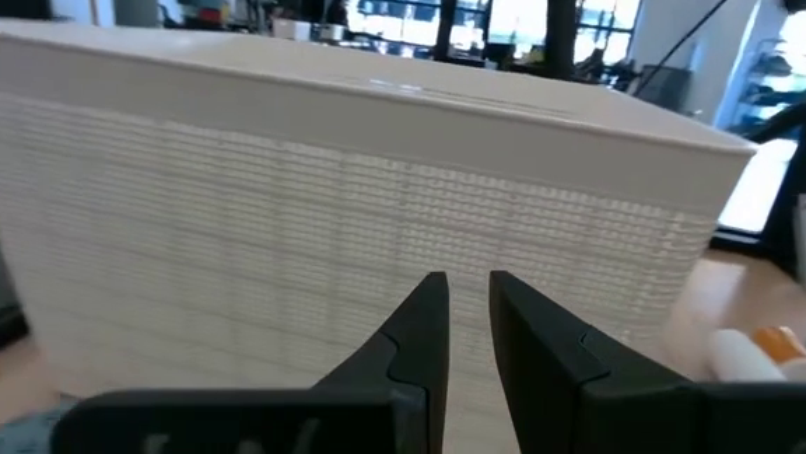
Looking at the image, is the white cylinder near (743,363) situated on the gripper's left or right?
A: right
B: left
A
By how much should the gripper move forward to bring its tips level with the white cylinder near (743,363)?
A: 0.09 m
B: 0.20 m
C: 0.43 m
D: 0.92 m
B
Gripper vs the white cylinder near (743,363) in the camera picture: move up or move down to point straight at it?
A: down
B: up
A
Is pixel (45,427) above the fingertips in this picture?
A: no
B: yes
A
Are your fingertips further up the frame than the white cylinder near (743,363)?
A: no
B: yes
B
